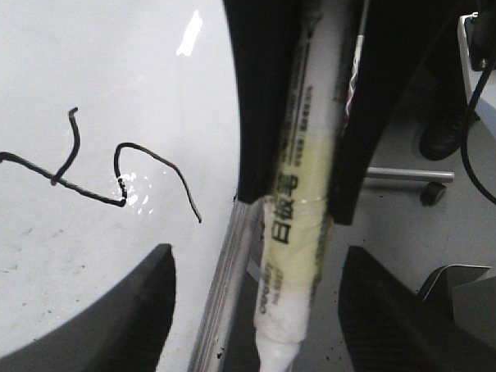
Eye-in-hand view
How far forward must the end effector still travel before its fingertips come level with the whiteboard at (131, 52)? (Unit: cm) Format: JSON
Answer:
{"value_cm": 19.6}
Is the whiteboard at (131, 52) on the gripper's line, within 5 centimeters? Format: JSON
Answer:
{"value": false}
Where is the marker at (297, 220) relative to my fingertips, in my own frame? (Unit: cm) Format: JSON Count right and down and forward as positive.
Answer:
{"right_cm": 1.0, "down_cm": -2.0, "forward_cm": -0.5}
